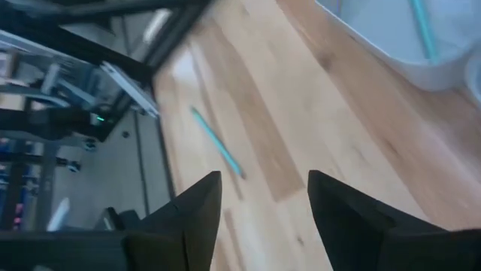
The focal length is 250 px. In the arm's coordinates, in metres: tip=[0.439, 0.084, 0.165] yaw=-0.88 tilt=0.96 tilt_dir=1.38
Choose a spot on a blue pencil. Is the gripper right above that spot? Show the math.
Blue pencil: pixel (236, 168)
Where the gripper would land: (372, 200)
Gap right in the image ≈ -0.170 m
Gap up in the image ≈ 0.052 m
Image right, in the arm's axes = (cos(yaw), sin(yaw)) = (cos(-0.88), sin(-0.88)) = (0.637, -0.771)
Image up, in the arm's axes = (-sin(yaw), cos(yaw)) = (0.771, 0.637)
Move = gap right × image right + gap up × image up = -0.170 × (0.637, -0.771) + 0.052 × (0.771, 0.637) = (-0.068, 0.164) m
Goal = tip + move = (0.439, 0.084) + (-0.068, 0.164) = (0.371, 0.248) m
Distance to move = √((-0.068)² + 0.164²) = 0.178 m
Lined up (within 0.02 m)? 0.178 ≥ 0.02, so no
